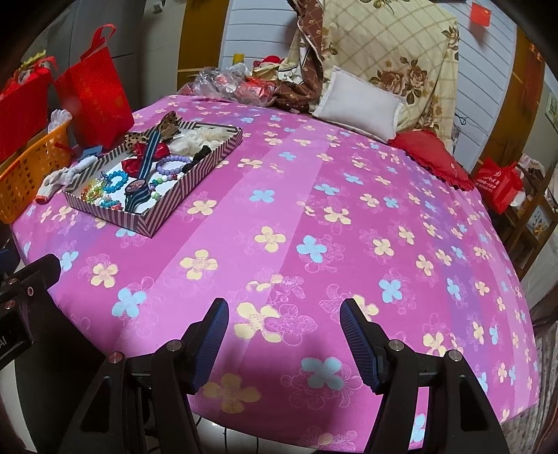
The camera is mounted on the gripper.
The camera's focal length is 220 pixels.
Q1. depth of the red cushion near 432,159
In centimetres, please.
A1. ~64.5 centimetres

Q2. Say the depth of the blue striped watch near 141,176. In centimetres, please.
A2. ~29.2 centimetres

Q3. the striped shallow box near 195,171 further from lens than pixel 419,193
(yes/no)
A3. No

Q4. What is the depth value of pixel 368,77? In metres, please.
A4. ~0.814 metres

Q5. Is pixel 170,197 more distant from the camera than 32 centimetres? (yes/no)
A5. No

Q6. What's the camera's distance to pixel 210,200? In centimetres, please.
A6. ~29.7 centimetres

